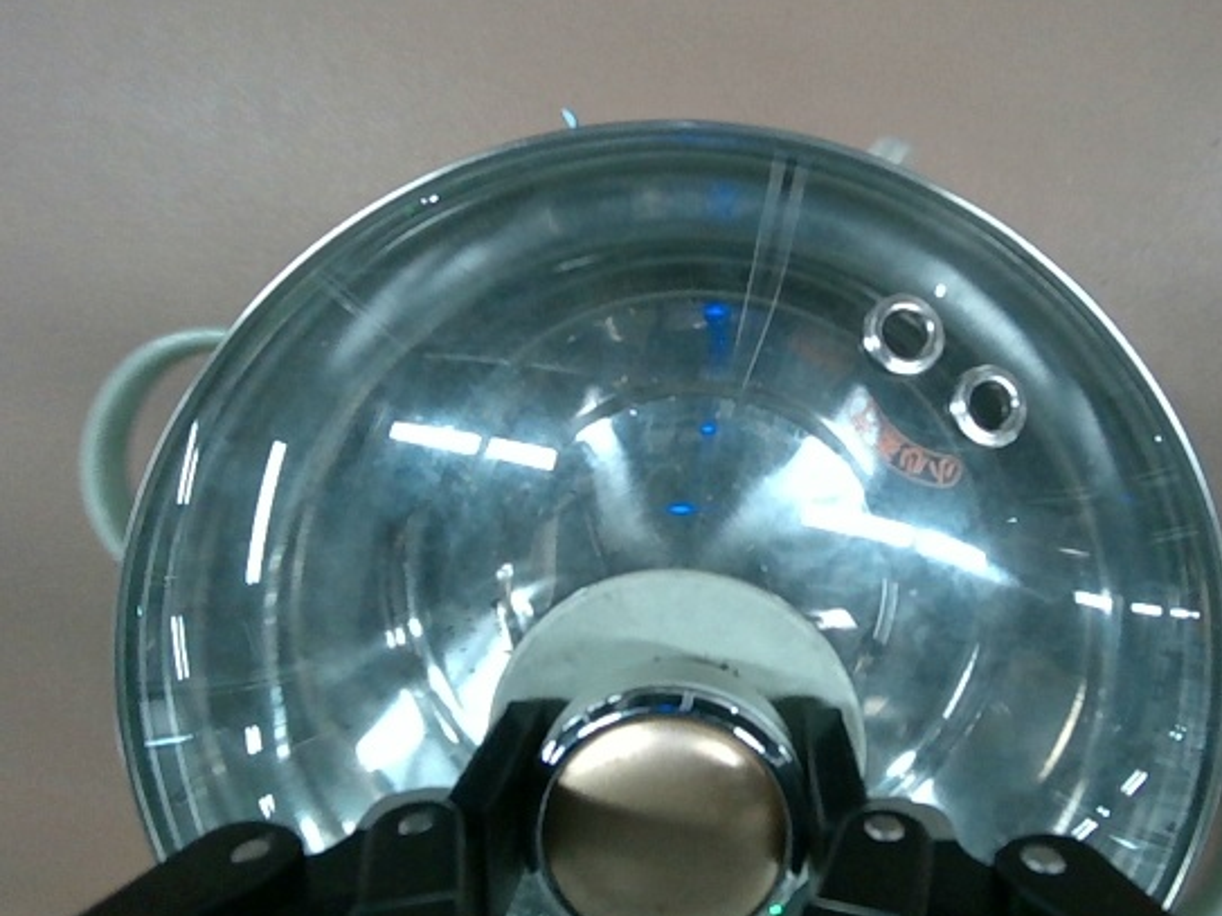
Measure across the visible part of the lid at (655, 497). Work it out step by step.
Real size ≈ 21.8 cm
Endpoints: (148, 475), (1213, 523)
Size in pixels = sqrt((1213 - 148)^2 + (523 - 475)^2) = 1066 px
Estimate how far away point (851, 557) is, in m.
0.210
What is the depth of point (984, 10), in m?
0.296
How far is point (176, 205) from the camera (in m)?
0.309
